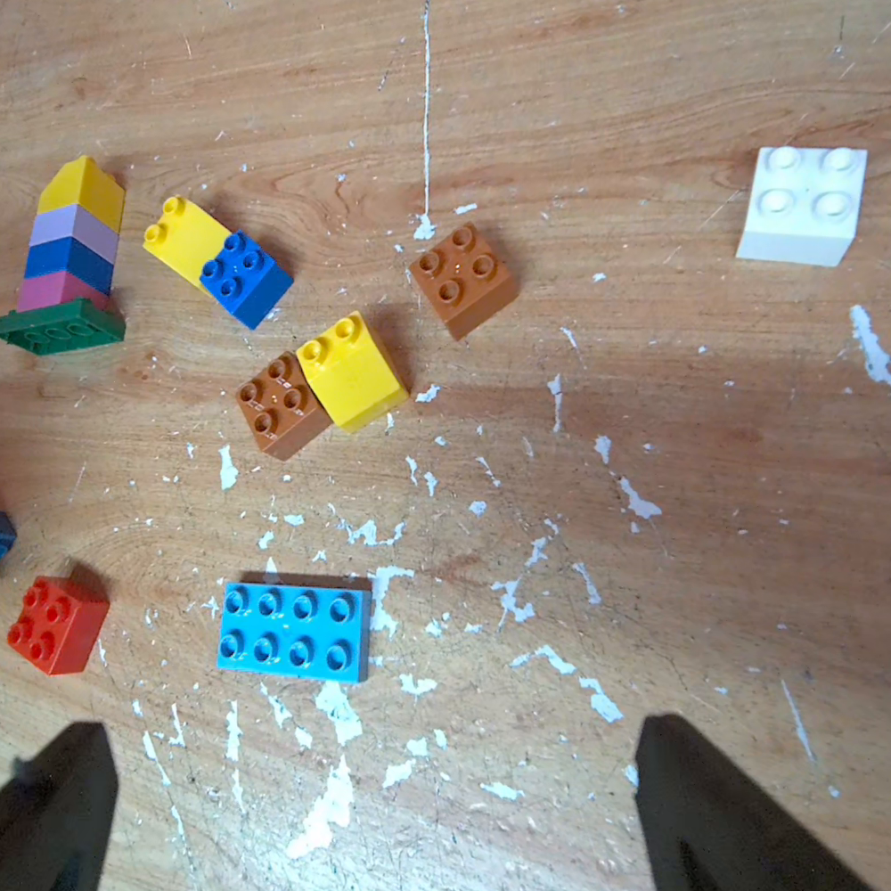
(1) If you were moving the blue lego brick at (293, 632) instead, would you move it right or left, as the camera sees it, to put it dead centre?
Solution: right
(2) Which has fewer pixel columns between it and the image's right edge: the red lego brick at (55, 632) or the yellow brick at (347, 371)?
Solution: the yellow brick
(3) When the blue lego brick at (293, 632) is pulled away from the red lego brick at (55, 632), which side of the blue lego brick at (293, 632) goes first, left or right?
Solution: right
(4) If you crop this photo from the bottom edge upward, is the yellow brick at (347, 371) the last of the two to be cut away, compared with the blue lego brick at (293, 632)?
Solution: yes
